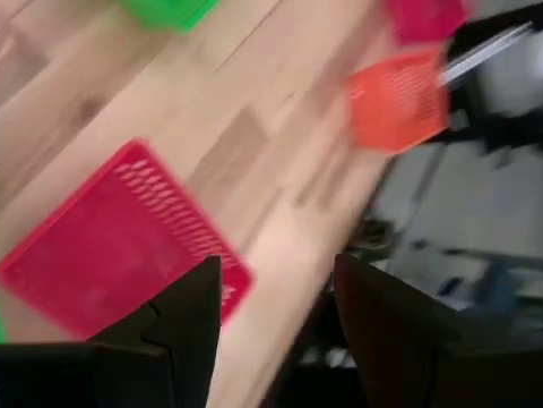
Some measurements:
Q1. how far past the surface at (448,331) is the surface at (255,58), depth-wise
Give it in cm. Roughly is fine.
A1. About 29 cm.

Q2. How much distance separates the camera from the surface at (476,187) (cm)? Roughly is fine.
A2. About 309 cm.

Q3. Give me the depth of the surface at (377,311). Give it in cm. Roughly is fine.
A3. About 8 cm.

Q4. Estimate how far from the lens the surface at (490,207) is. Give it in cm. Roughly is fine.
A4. About 325 cm.

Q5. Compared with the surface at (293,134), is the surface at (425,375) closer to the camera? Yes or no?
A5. Yes.

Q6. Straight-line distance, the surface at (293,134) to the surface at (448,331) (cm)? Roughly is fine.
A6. About 35 cm.

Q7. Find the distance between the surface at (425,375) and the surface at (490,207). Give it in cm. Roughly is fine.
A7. About 368 cm.

